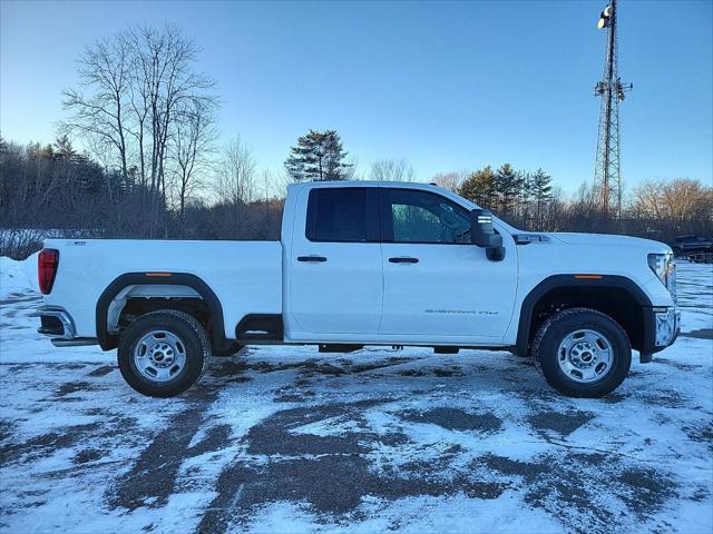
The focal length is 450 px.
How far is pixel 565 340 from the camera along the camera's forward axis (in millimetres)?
4422

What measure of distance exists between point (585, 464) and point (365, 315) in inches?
85.0

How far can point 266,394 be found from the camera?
461 centimetres

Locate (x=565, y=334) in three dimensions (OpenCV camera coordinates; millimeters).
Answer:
(2013, 649, 4379)

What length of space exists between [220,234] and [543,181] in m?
45.8

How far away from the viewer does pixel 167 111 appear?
3556cm

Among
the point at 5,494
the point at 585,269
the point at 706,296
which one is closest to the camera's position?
the point at 5,494

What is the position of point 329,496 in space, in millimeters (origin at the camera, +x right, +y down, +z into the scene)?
(-169, 1424, 2812)

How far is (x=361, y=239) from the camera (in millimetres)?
4484

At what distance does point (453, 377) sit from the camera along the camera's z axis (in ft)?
17.1

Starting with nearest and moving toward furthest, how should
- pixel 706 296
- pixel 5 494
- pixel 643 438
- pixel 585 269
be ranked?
1. pixel 5 494
2. pixel 643 438
3. pixel 585 269
4. pixel 706 296

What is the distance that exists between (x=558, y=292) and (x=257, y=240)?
3.06m

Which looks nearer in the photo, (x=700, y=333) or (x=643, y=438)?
(x=643, y=438)

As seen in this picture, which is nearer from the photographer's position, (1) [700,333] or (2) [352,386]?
(2) [352,386]

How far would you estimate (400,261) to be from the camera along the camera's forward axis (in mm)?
4352

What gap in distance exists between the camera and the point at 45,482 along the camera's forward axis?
2990mm

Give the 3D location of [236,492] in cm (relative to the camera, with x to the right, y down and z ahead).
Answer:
(-75, 142, 286)

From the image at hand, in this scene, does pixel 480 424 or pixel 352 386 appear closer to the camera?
pixel 480 424

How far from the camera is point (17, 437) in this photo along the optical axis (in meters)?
3.64

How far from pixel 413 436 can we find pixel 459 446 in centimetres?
36

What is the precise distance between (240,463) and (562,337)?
3115 mm

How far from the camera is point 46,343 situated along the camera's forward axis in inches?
272

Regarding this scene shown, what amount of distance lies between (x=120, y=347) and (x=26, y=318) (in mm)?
6267
